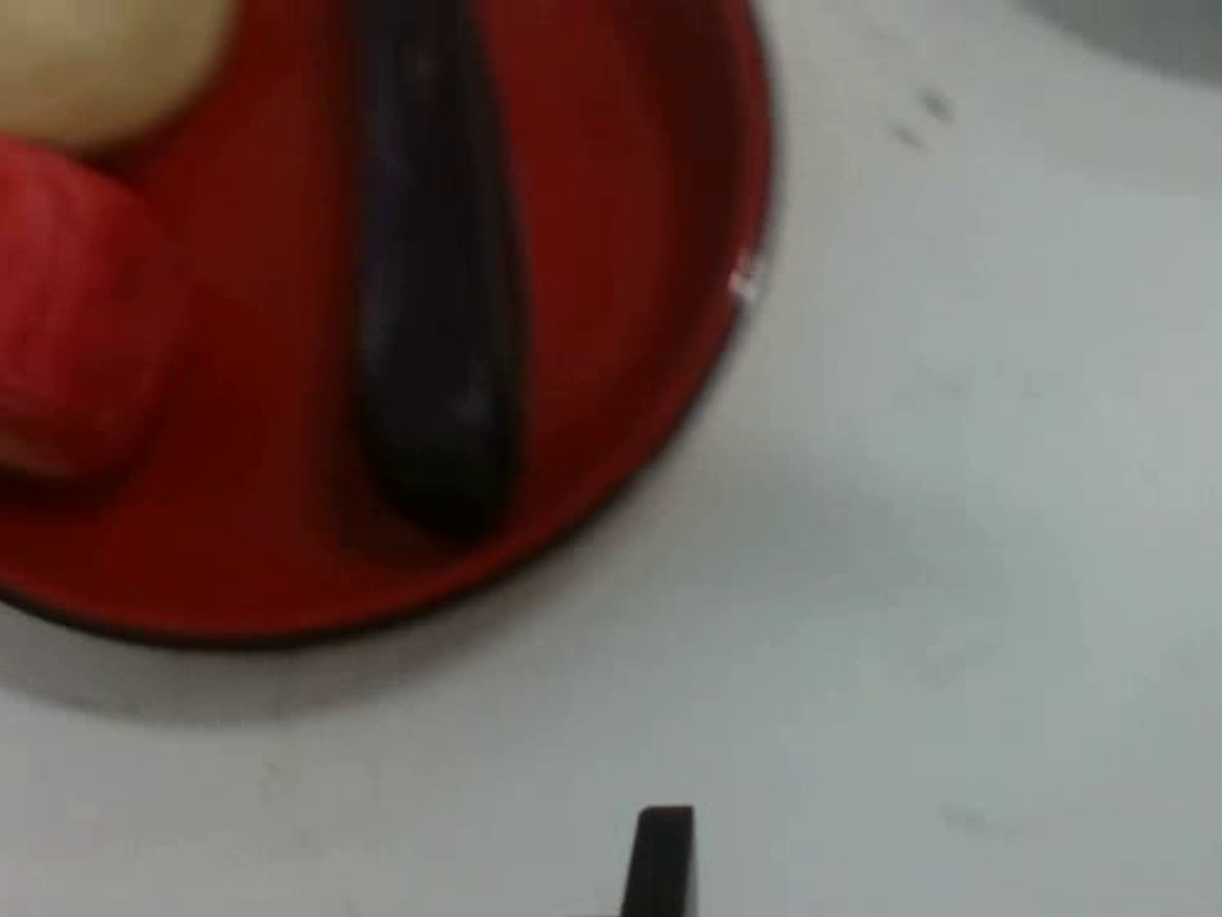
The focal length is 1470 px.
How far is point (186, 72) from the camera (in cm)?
37.1
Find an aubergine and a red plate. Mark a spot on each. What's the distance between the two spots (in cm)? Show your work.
Aubergine: pixel (441, 267), depth ≈ 33.6 cm
Red plate: pixel (245, 536), depth ≈ 35.5 cm
Offset in the image plane ≈ 7.9 cm
Depth offset = 35.5 - 33.6 = 1.9 cm
Total distance = √(offset in the image plane² + depth offset²) = √(7.9² + 1.9²) = 8.1 cm
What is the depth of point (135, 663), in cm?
35.5
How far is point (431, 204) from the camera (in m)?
0.343
